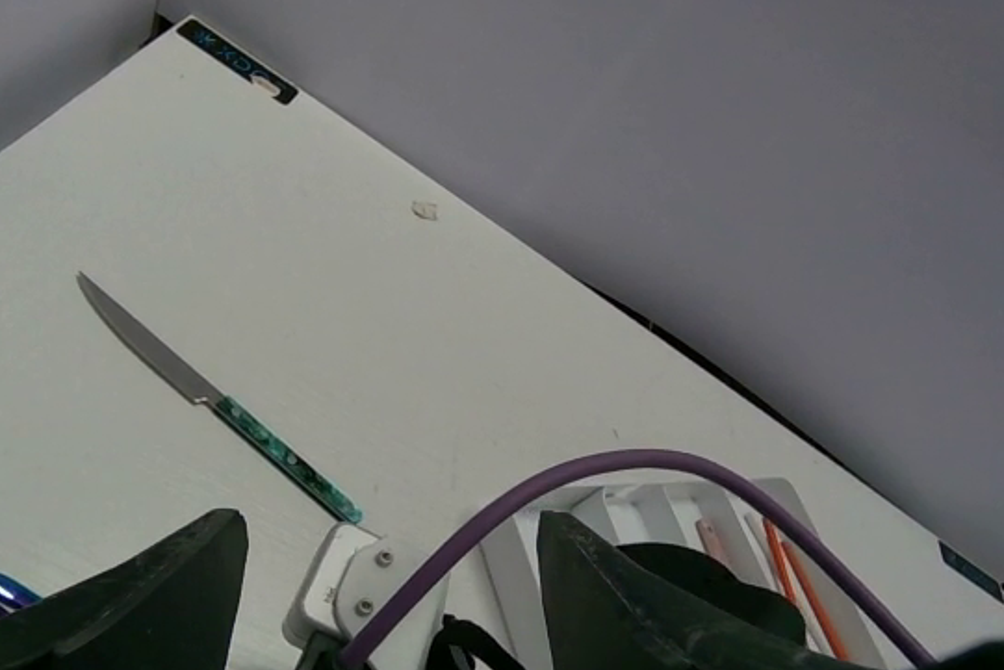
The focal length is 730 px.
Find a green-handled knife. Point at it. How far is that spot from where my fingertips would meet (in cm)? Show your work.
Where the fingertips would meet: at (388, 527), depth ≈ 14.9 cm
Green-handled knife: at (134, 335), depth ≈ 45.4 cm
Ahead = object depth - fingertip depth = 45.4 - 14.9 = 30.5 cm
Right of the fingertips ≈ -17.0 cm
Down from the fingertips ≈ -8.5 cm
Straight-line distance = √(ahead² + right² + down²) = √(30.5² + (-17.0)² + (-8.5)²) = 35.9 cm
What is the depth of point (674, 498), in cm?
62.9
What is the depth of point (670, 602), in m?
0.095
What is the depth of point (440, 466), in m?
0.527
